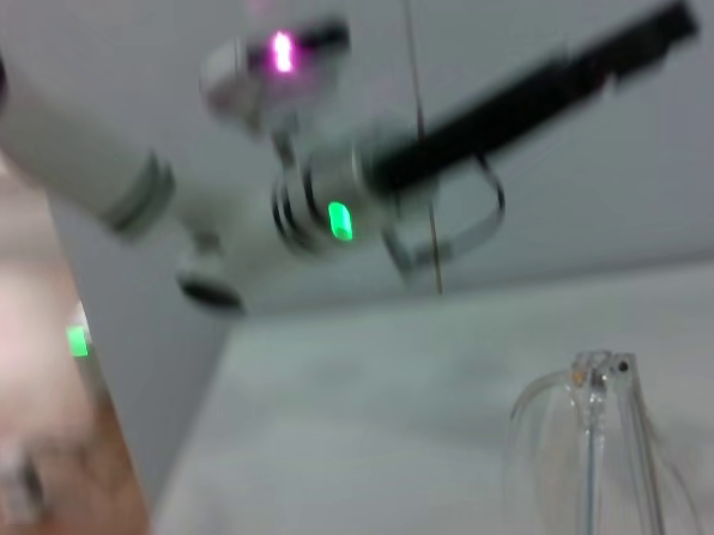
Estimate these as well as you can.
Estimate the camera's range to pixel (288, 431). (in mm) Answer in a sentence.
Pixel (288, 431) has a depth from the camera of 518 mm.
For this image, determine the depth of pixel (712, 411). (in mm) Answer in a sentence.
The camera sees pixel (712, 411) at a depth of 485 mm.
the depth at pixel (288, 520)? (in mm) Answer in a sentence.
The z-distance from the camera to pixel (288, 520) is 430 mm.
